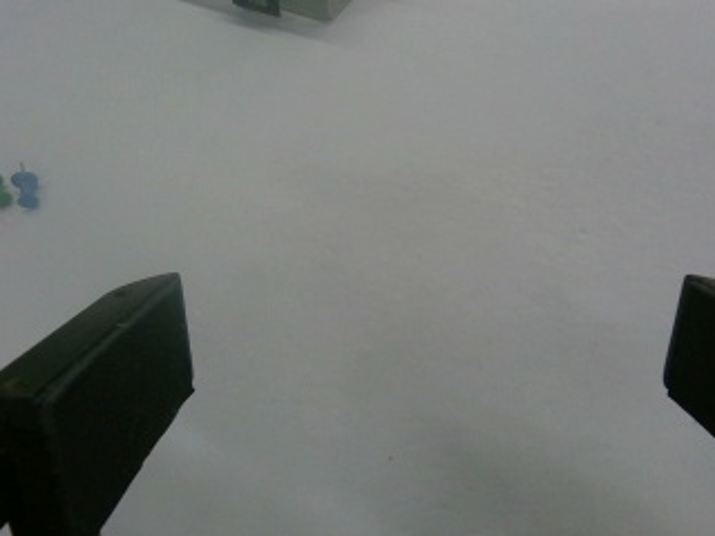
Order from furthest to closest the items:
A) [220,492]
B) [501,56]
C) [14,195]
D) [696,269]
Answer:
[501,56]
[14,195]
[696,269]
[220,492]

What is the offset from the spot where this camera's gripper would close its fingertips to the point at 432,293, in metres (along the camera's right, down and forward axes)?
(0.012, 0.002, 0.056)

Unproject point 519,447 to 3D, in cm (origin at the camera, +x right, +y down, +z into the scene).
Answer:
(4.8, 5.3, 14.1)

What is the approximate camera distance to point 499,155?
0.200 meters

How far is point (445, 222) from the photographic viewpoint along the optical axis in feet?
0.602

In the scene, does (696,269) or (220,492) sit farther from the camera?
(696,269)

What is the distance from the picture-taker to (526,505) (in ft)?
0.435

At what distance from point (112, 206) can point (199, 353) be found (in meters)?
0.078

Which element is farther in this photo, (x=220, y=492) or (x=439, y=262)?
(x=439, y=262)

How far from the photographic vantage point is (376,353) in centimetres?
15.8

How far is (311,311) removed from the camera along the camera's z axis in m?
0.167

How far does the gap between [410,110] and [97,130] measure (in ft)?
0.456

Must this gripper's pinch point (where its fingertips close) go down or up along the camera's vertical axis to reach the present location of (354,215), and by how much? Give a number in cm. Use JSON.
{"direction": "up", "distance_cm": 2.7}

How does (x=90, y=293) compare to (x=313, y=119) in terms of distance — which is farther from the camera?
(x=313, y=119)

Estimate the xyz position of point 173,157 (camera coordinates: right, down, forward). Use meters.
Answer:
(-0.077, -0.047, 0.208)

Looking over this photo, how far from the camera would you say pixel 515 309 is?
0.537 feet

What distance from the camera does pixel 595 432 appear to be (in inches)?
5.58

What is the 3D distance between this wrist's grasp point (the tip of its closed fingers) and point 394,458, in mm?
58

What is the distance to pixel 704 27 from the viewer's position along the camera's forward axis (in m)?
0.238

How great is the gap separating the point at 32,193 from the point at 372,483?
0.176 m

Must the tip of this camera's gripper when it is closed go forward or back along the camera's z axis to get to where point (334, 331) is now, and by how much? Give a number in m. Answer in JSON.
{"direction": "forward", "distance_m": 0.051}

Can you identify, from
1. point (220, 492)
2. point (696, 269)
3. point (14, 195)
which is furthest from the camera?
point (14, 195)

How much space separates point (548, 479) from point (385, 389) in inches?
2.10

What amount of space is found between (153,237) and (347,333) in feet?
0.278

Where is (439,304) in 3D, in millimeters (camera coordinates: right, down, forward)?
(28, 13, 166)

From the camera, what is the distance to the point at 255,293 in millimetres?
172
